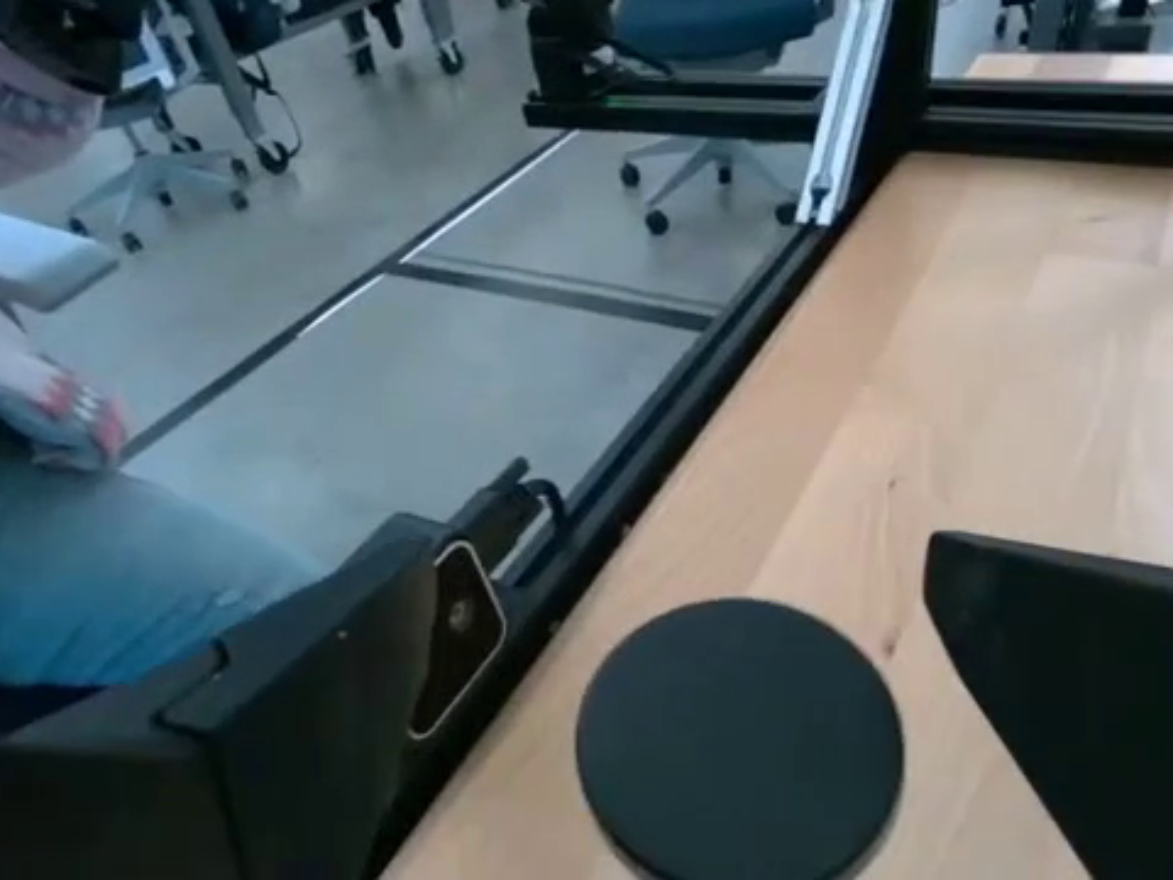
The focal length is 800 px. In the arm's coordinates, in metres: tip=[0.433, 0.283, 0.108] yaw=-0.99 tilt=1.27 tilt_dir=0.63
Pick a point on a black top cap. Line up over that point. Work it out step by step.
Black top cap: pixel (741, 732)
Spot straight below the gripper: (705, 657)
Offset right in the picture ≈ 0.004 m
Offset up in the picture ≈ -0.012 m
Picture right, in the arm's axes = (cos(yaw), sin(yaw)) = (cos(-0.99), sin(-0.99)) = (0.549, -0.836)
Picture up, in the arm's axes = (-sin(yaw), cos(yaw)) = (0.836, 0.549)
Move = offset right × picture right + offset up × picture up = 0.004 × (0.549, -0.836) + (-0.012) × (0.836, 0.549) = (-0.008, -0.010) m
New position = tip + move = (0.433, 0.283) + (-0.008, -0.010) = (0.425, 0.273) m
Distance to move = √((-0.008)² + (-0.010)²) = 0.013 m
Lined up before moving (within 0.02 m)? 0.013 < 0.02, so yes
